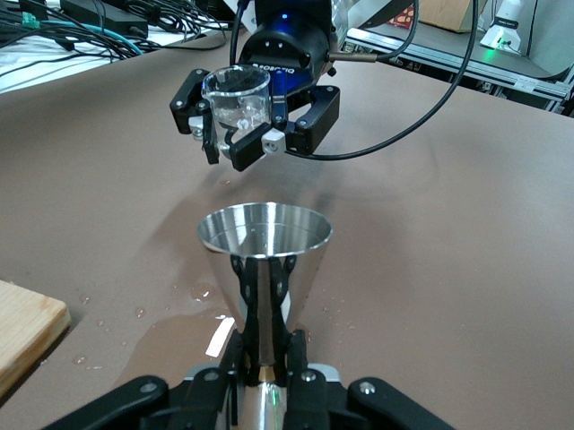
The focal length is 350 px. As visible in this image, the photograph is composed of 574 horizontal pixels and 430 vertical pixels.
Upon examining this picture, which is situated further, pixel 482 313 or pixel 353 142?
pixel 353 142

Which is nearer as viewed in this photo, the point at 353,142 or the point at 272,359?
the point at 272,359

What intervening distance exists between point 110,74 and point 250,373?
1.891ft

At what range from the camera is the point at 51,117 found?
409 millimetres

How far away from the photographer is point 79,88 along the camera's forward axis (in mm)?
489

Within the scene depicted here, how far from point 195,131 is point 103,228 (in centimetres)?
11.2

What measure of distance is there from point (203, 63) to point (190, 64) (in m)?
0.03

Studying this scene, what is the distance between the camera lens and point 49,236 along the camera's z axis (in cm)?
26.8

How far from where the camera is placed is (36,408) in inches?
6.99

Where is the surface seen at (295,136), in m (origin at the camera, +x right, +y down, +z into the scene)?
(0.004, -0.063, 0.265)

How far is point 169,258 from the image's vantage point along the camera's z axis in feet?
0.90

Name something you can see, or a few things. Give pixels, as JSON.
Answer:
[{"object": "jigger", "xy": [265, 254]}]

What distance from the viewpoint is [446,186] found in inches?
18.55

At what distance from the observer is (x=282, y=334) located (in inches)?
5.08

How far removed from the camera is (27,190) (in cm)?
30.3

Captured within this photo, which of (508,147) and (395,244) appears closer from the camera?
(395,244)

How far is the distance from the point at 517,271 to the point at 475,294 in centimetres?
7.7

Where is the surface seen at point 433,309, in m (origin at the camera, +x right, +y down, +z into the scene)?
(0.119, 0.076, 0.288)
